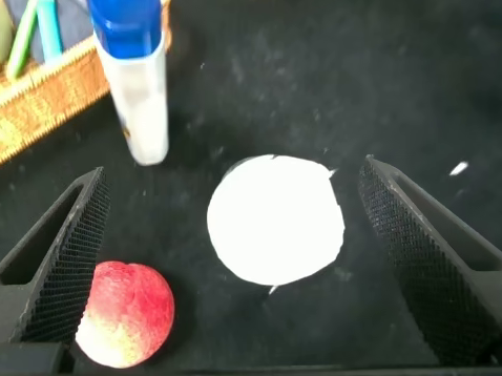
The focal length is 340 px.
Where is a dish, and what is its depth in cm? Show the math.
Location: (276, 217)
Edges: (209, 236), (340, 208)
Size in the image = sqrt((340 - 209)**2 + (236 - 208)**2) = 134 px
Real size ~ 10.5 cm
Depth = focal length * real size / size in the image = 340 * 10.5 / 134 = 26.6 cm
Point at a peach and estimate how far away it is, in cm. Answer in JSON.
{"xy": [126, 312], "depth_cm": 19.9}
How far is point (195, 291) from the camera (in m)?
0.270
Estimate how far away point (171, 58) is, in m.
0.328
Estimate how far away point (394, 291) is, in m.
0.284
